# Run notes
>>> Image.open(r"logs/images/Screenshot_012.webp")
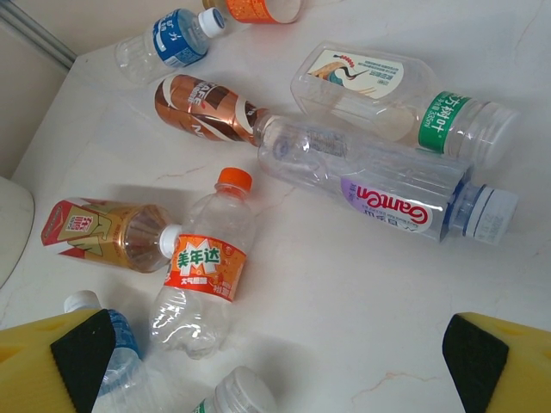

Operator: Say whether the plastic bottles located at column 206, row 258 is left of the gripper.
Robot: Yes.
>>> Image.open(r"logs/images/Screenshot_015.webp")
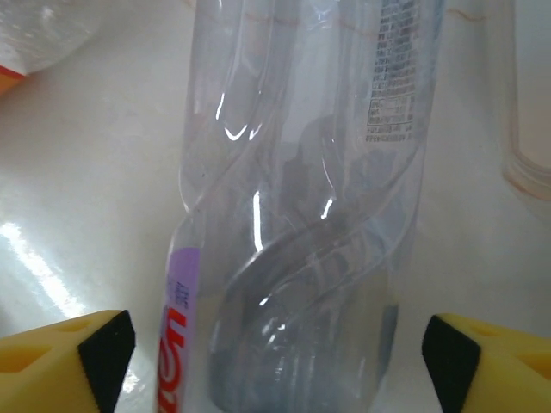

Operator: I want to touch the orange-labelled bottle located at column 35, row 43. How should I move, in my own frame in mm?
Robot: 75 millimeters left, 71 millimeters up and 45 millimeters forward, relative to the hand.
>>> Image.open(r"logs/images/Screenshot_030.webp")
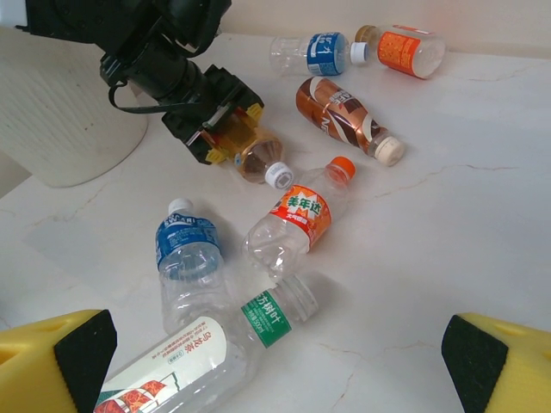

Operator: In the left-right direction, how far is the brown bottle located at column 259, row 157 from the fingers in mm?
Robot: 22 millimeters left, roughly.
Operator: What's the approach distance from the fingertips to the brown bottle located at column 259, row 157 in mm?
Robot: Roughly 311 millimeters.
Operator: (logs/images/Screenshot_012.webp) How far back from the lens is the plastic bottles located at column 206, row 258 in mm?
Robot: 254 millimeters or so.
